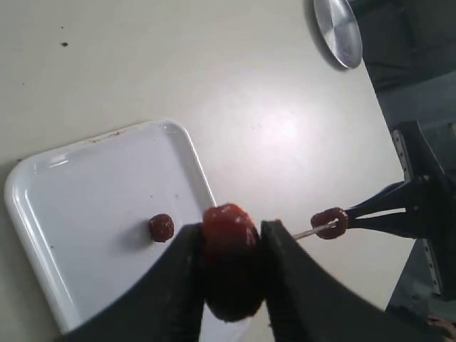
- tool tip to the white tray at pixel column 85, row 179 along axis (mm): 192
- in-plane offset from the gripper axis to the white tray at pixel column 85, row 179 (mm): left: 130, then down: 62
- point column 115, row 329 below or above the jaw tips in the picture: below
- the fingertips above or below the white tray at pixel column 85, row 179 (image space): below
